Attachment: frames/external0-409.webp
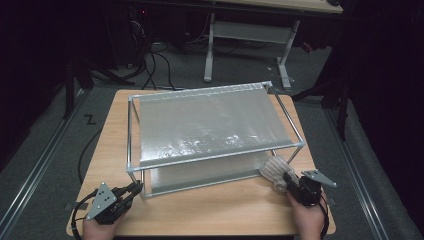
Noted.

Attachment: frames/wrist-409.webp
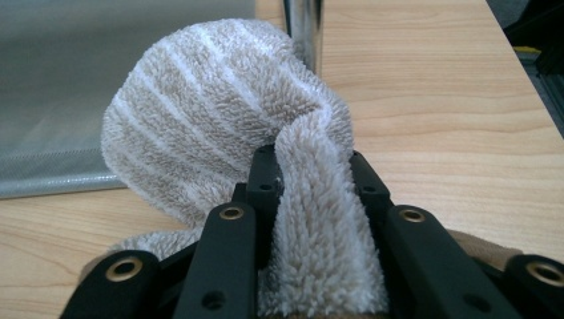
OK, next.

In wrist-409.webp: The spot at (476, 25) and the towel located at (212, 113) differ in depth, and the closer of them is the towel located at (212, 113).
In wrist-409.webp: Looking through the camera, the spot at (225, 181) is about 11.1cm away.
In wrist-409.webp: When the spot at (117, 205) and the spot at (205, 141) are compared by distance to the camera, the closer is the spot at (205, 141).
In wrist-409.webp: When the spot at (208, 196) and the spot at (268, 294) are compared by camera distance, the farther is the spot at (208, 196).
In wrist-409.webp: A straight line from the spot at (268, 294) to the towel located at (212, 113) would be 5.8cm long.
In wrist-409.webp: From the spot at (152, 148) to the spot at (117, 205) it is 7.3cm.
